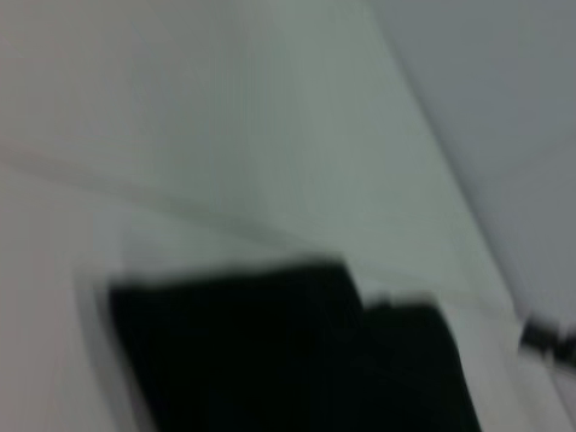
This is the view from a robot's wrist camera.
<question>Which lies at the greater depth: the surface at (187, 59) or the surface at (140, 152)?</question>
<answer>The surface at (187, 59).</answer>
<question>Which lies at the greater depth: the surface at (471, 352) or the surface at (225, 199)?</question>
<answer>The surface at (471, 352).</answer>
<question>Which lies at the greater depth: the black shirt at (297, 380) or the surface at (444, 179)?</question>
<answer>The surface at (444, 179).</answer>
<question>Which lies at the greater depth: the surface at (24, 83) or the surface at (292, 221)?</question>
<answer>The surface at (292, 221).</answer>
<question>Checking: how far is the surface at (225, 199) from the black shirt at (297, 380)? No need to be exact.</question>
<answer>12 cm.</answer>
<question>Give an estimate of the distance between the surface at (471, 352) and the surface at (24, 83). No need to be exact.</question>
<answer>47 cm.</answer>
